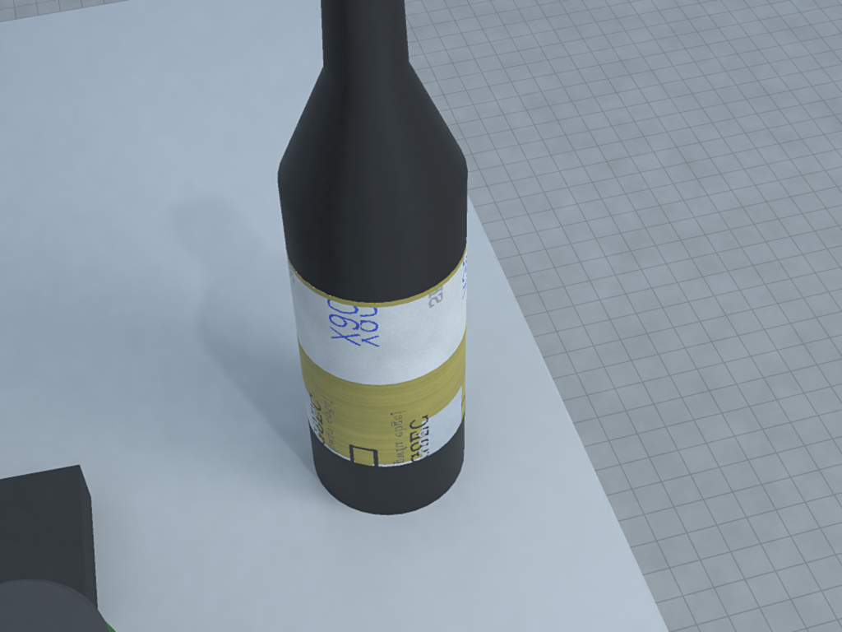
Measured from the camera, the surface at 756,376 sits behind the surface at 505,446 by 93.9 centimeters.
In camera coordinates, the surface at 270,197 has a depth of 79.0 centimeters.
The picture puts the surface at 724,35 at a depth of 207.4 centimeters.
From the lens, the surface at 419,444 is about 59.9 centimeters away.
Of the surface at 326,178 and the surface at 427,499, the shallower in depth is the surface at 326,178.
